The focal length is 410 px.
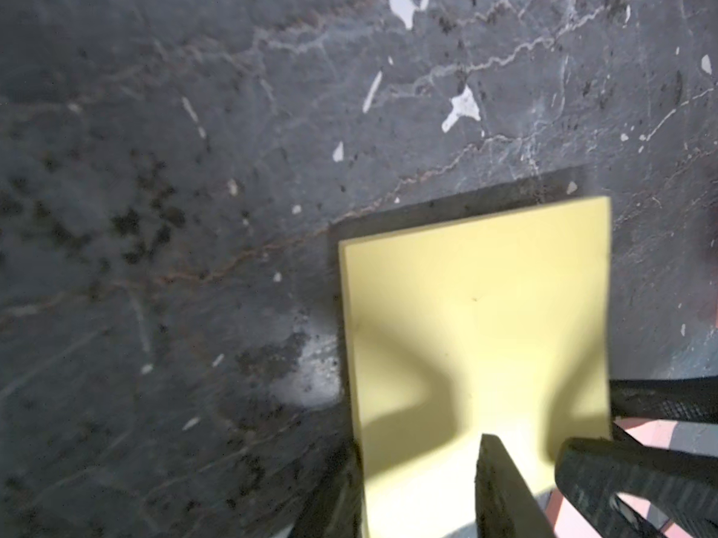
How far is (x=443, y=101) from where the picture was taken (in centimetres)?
8.1

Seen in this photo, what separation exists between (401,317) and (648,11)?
0.108 metres

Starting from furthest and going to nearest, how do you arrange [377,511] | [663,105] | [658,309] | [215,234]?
1. [658,309]
2. [663,105]
3. [377,511]
4. [215,234]

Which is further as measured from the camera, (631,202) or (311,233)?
(631,202)

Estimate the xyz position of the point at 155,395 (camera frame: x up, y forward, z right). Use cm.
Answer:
(-1.9, 7.5, -3.3)

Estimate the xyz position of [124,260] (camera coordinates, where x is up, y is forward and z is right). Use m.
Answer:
(0.002, 0.067, -0.034)

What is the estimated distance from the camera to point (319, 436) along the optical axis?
0.091 meters

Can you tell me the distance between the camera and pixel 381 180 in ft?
0.264

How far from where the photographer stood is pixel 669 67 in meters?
0.110

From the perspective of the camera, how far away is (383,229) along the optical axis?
8.4 cm

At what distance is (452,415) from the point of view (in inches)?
3.63

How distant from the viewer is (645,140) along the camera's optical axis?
11.4 centimetres

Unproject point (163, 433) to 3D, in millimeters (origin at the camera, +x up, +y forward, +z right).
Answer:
(-26, 77, -32)

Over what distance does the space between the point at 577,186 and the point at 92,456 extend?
119 mm

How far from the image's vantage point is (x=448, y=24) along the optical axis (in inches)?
3.03

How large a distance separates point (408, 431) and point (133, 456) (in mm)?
50

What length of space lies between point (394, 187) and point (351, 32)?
2.8 cm

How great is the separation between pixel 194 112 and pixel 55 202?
0.85 inches

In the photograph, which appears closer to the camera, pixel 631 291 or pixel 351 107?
pixel 351 107

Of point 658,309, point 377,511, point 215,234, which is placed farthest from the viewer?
point 658,309

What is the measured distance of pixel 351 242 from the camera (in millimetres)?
80
